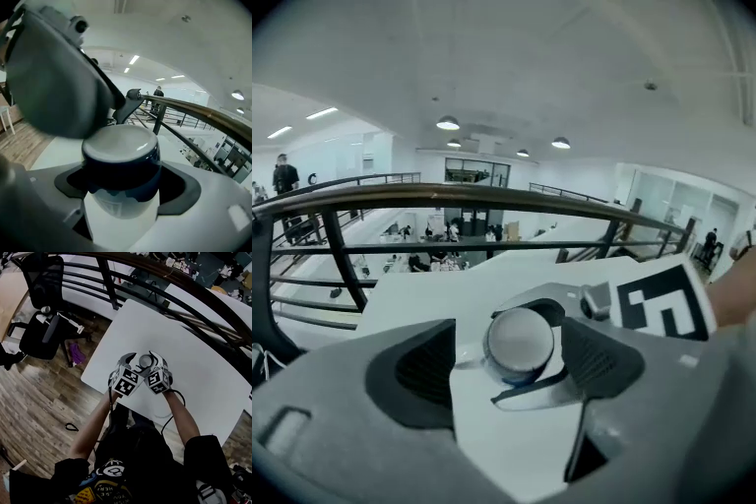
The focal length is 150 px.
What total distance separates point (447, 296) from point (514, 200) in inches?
15.61

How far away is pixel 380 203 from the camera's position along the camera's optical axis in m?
0.400

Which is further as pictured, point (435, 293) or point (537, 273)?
point (537, 273)

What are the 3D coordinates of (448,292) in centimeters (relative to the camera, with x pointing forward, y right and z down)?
(38.9, -15.2, 10.9)

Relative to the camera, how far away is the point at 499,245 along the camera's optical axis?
646mm

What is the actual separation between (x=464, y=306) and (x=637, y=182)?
21.032 ft

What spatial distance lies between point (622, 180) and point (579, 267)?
556.3 centimetres

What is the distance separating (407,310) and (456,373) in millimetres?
189

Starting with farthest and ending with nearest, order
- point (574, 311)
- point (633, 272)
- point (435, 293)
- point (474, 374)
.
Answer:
point (633, 272) → point (435, 293) → point (474, 374) → point (574, 311)

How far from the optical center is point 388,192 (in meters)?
0.392

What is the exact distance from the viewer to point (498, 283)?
1.470ft

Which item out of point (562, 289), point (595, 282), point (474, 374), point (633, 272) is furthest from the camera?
point (633, 272)

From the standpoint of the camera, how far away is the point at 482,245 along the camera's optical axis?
62.1 centimetres

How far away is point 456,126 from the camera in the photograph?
9.306ft

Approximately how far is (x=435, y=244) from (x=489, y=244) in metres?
0.222

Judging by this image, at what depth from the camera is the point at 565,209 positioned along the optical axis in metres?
0.624

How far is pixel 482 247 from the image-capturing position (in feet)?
2.040

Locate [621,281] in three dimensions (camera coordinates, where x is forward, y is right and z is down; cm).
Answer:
(54.3, 51.8, 13.1)

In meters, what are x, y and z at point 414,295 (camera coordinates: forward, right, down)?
(0.355, -0.235, 0.115)

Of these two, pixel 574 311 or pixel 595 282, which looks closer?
pixel 574 311

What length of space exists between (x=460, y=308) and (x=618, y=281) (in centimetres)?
63.4

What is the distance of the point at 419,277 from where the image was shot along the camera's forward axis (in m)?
0.417

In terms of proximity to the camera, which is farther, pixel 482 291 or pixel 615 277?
pixel 615 277
